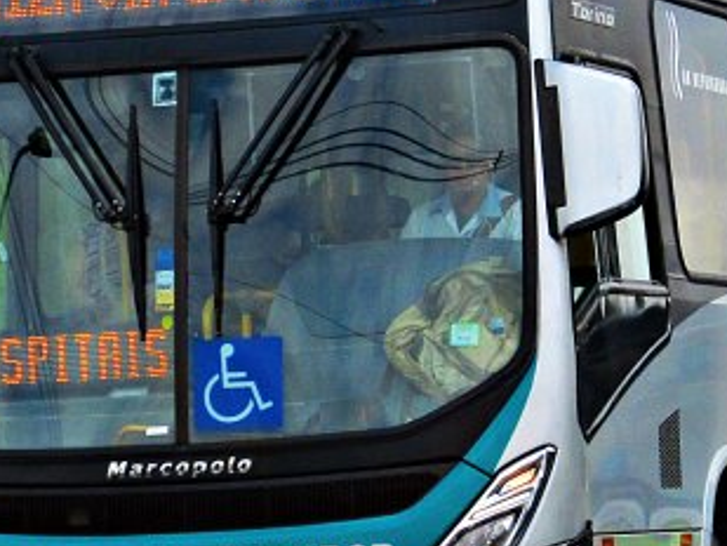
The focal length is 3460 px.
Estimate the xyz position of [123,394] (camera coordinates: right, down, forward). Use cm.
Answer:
(-84, 43, 1224)

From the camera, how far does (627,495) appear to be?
1241cm

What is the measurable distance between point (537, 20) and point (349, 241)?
3.33 ft

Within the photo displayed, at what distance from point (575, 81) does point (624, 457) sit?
4.65 ft

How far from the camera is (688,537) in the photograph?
12930 mm

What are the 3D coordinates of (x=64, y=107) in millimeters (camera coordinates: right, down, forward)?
(-1072, -595, 12522)

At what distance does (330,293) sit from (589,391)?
98cm

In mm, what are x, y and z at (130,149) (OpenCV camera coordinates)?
(-827, -438, 12374)

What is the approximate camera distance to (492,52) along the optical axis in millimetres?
12100

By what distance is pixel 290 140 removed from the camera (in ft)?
39.9

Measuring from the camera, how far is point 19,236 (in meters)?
12.5

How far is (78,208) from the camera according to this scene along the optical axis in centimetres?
1245

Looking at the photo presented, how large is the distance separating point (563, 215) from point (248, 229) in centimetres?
112

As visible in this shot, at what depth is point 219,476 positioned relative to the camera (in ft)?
39.4

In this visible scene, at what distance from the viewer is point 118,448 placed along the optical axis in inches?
478

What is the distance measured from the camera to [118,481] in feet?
39.7

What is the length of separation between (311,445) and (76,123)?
1.53 metres

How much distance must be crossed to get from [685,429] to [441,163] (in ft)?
5.46
